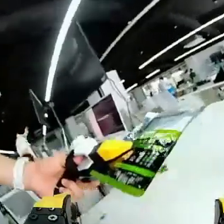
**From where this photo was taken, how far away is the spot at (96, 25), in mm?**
~2580 mm

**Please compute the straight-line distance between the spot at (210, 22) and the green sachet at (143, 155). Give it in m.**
~5.203 m

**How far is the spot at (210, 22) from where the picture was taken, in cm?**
~332.7 cm

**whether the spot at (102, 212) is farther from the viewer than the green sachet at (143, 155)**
yes

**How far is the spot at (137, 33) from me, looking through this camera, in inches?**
~134.2 in

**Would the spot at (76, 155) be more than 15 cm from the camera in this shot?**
yes

